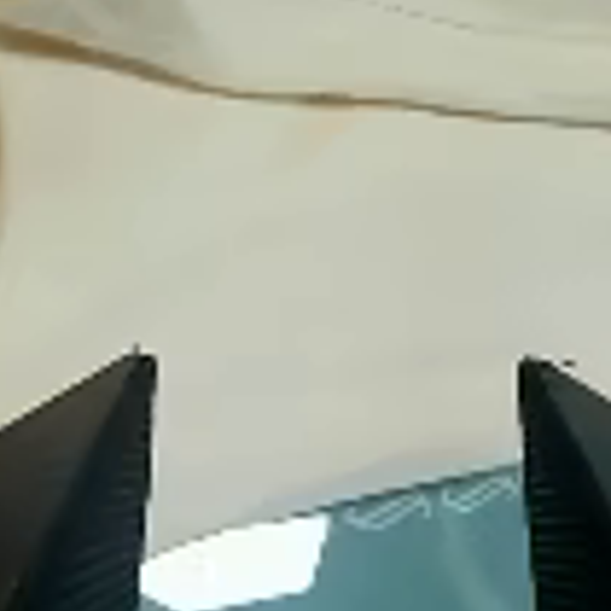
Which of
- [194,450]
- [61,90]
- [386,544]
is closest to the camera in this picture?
[61,90]

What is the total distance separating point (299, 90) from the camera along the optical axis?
27.1 cm

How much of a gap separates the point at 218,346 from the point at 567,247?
11.1 cm

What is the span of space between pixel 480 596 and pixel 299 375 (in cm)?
11.7

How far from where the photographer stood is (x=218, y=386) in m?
0.285

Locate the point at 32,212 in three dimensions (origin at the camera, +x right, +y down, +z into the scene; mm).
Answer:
(-47, -16, 240)

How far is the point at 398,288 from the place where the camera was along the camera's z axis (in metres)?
0.313

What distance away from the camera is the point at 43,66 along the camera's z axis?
0.231 m

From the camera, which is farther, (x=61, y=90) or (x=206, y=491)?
(x=206, y=491)

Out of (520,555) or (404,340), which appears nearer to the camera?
(404,340)

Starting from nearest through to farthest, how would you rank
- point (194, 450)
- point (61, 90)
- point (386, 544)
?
point (61, 90)
point (194, 450)
point (386, 544)

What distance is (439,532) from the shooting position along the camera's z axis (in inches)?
14.21

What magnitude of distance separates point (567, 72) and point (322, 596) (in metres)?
0.137

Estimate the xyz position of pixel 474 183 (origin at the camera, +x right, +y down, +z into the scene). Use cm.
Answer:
(3.9, -2.8, 32.0)

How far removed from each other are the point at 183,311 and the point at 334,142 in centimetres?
4.8

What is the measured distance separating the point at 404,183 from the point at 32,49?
4.01 inches

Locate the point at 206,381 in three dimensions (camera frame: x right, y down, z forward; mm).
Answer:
(-20, 15, 282)

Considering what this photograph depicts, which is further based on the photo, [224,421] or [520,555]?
[520,555]

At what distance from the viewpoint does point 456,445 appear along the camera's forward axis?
35.1 centimetres

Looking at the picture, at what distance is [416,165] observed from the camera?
305mm

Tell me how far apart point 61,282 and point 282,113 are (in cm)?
5.6

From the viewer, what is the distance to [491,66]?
1.001ft

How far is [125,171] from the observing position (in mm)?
251
